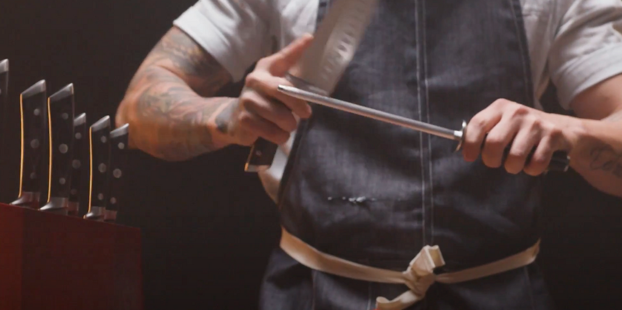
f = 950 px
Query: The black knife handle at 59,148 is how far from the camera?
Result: 37.2 inches
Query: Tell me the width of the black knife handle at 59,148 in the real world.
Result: 0.9 inches
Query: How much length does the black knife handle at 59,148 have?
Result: 4.9 inches
